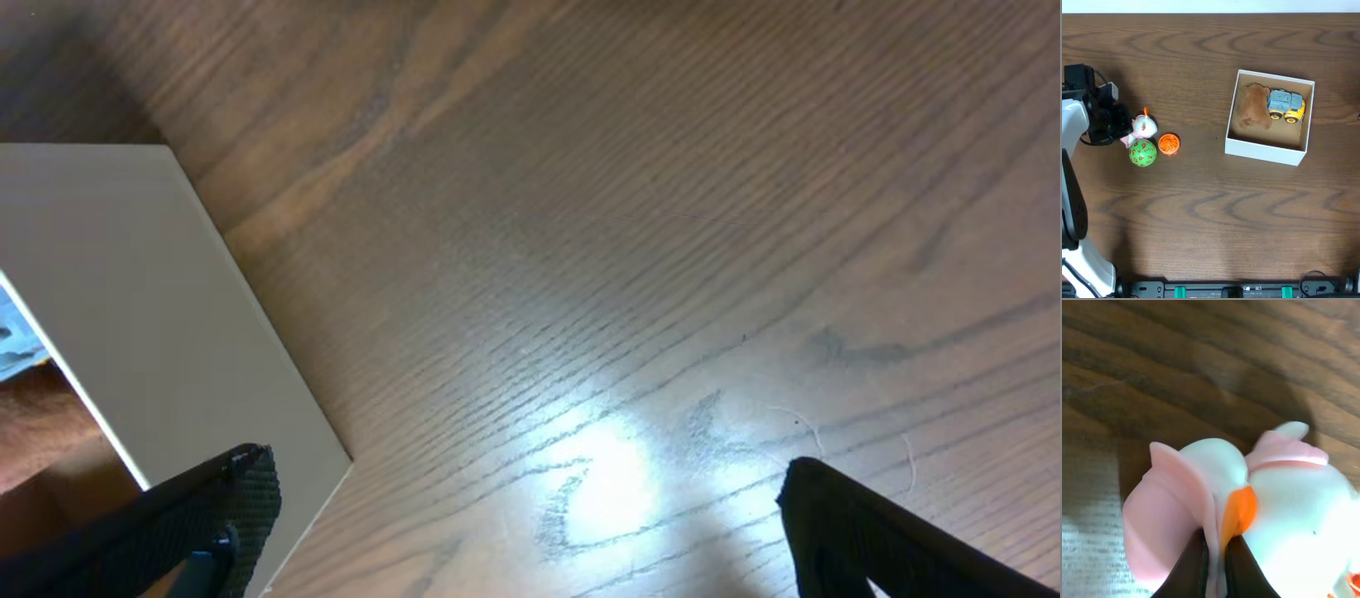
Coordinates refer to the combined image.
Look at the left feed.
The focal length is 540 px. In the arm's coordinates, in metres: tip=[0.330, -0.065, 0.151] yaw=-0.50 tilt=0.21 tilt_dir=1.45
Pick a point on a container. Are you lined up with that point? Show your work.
Container: pixel (150, 284)
Where the gripper would land: (555, 292)
Offset right in the image ≈ -0.156 m
Offset up in the image ≈ 0.012 m
Image right, in the arm's axes = (cos(yaw), sin(yaw)) = (cos(-0.50), sin(-0.50)) = (0.878, -0.479)
Image up, in the arm's axes = (-sin(yaw), cos(yaw)) = (0.479, 0.878)
Move = offset right × image right + offset up × image up = -0.156 × (0.878, -0.479) + 0.012 × (0.479, 0.878) = (-0.131, 0.085) m
Target = tip + move = (0.330, -0.065) + (-0.131, 0.085) = (0.199, 0.020) m
Length of the move = √((-0.131)² + 0.085²) = 0.156 m
Lined up (within 0.02 m)? 0.156 ≥ 0.02, so no
